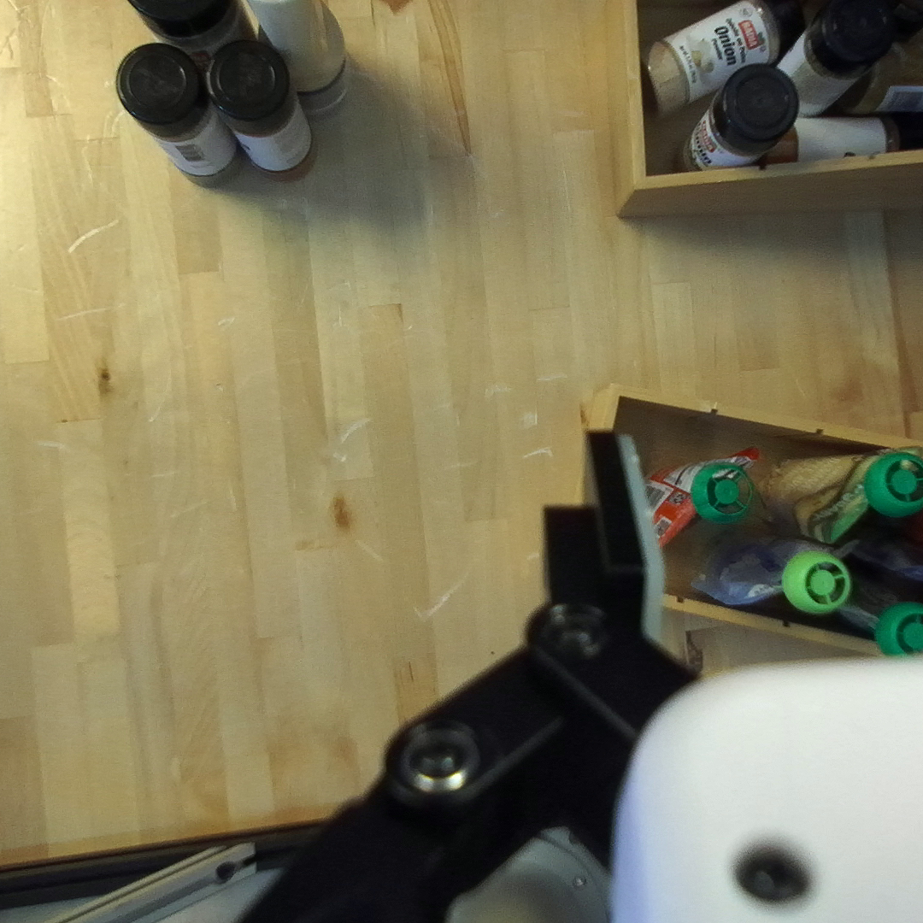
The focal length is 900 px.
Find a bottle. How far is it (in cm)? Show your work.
Pixel: (158, 88)
Edges: (150, 134), (206, 97)
Span in pixels = √((206 - 150)² + (134 - 97)²) = 67 px
Real span ≈ 3.6 cm
Distance = focal length × real span / span in pixels = 900 × 3.6 / 67 = 48.4 cm
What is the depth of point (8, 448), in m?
0.573
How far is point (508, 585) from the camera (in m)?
0.598
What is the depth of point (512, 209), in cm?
60.3
